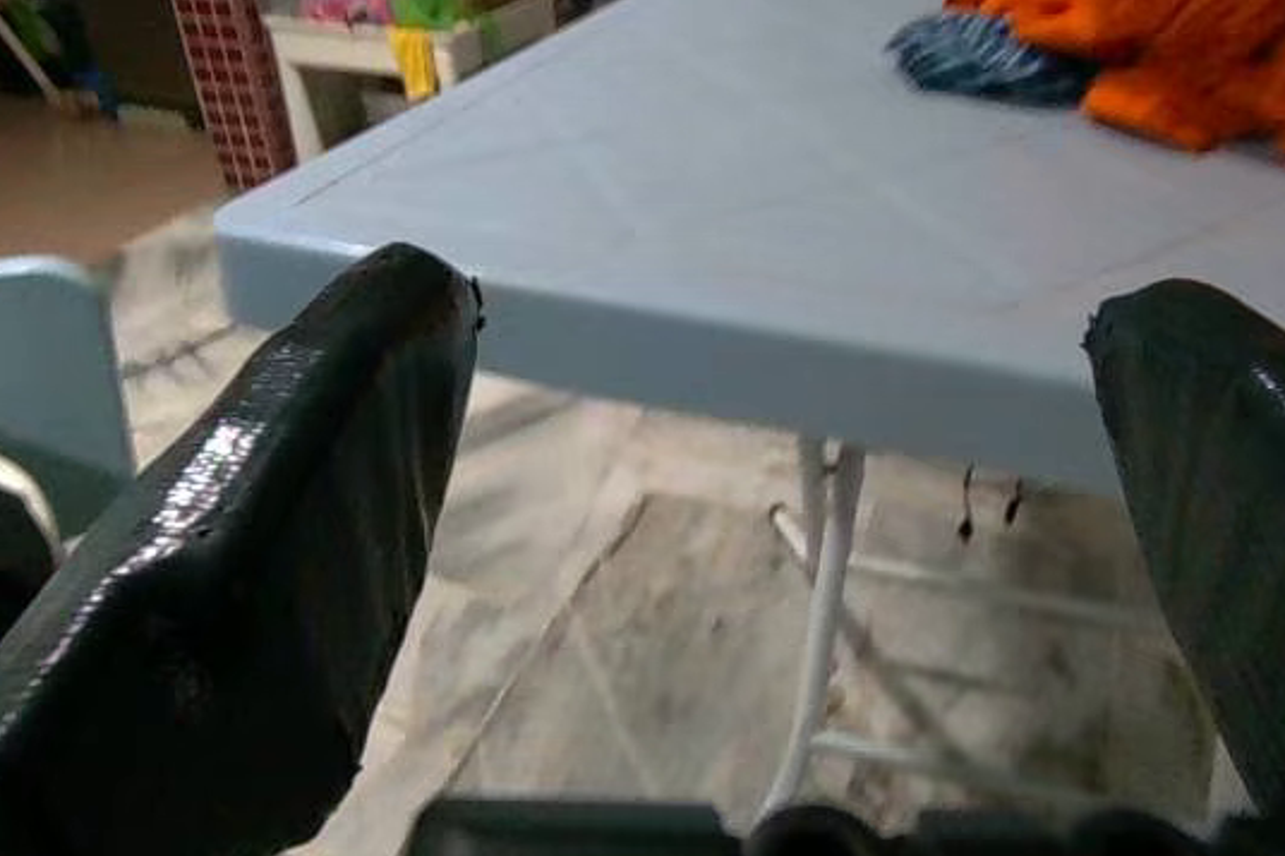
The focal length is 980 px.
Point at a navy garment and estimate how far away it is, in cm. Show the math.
Pixel: (955, 51)
Opposite edges: (891, 41), (1094, 73)
Apparent span = √((1094 − 891)² + (73 − 41)²) = 206 px
Actual span ≈ 10.6 cm
Depth = focal length × actual span ÷ apparent span = 980 × 10.6 ÷ 206 = 50.4 cm
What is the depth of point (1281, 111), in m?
0.412
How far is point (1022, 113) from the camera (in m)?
0.445
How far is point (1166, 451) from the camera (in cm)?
8.7
